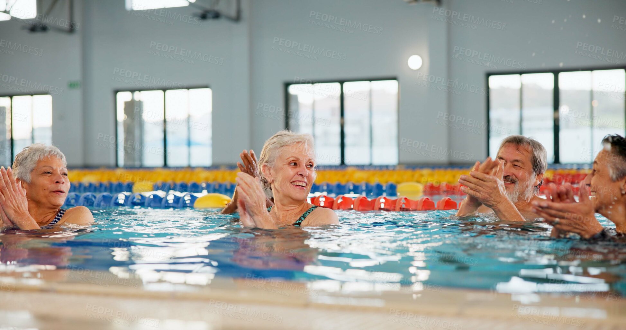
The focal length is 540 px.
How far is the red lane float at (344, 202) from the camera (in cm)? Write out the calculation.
Edge pixels: (333, 202), (353, 202)
Real size ≈ 21.3 cm
Size in the image = 353 − 333 = 20 px
Depth = focal length × real size / size in the image = 540 × 21.3 / 20 = 575.1 cm
